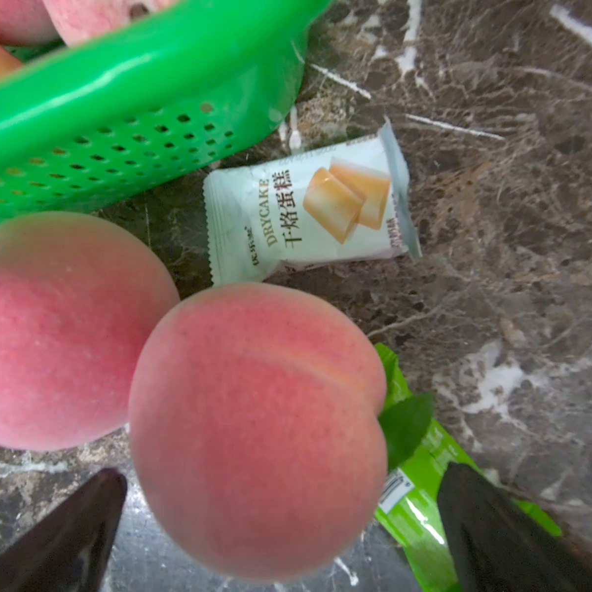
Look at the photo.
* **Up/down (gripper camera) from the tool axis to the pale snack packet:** up
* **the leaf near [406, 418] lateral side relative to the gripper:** right
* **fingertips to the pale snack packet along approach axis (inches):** 3
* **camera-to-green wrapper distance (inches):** 5
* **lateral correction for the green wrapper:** right
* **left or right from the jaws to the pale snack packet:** right
